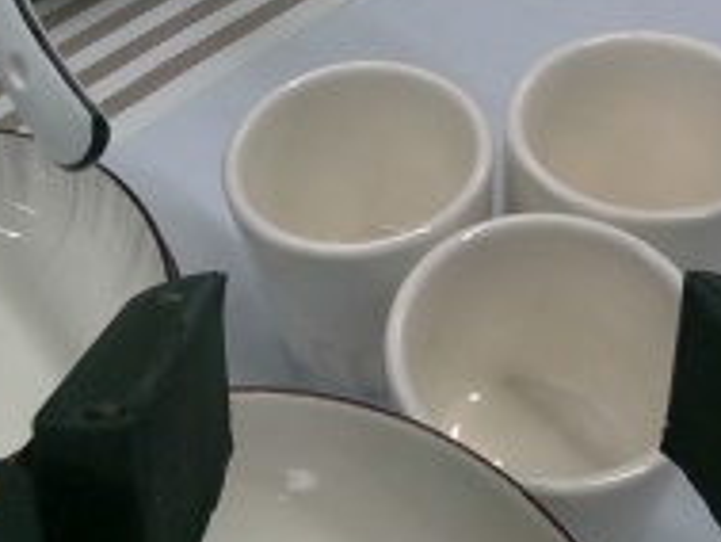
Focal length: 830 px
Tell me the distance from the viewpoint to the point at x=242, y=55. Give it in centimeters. Around 32.8 centimeters.
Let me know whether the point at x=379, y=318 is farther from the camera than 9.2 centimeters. yep
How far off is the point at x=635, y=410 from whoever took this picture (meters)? 0.195 meters from the camera.
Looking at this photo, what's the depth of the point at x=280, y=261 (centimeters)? 18.6 centimeters or so.
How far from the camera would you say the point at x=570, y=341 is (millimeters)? 199 millimeters or so.
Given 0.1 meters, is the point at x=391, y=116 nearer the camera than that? nope
